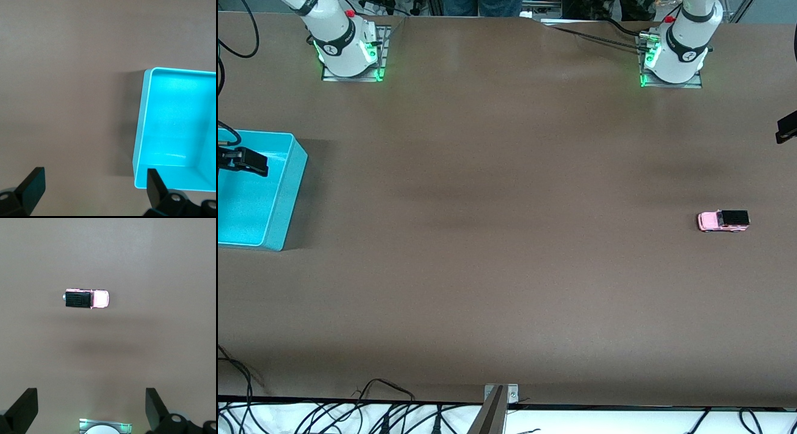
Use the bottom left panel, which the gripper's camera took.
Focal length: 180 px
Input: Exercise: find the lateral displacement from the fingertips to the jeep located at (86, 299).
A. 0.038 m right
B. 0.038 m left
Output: B. 0.038 m left
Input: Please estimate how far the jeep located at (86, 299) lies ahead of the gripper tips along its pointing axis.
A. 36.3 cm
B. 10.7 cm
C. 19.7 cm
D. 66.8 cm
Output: A. 36.3 cm
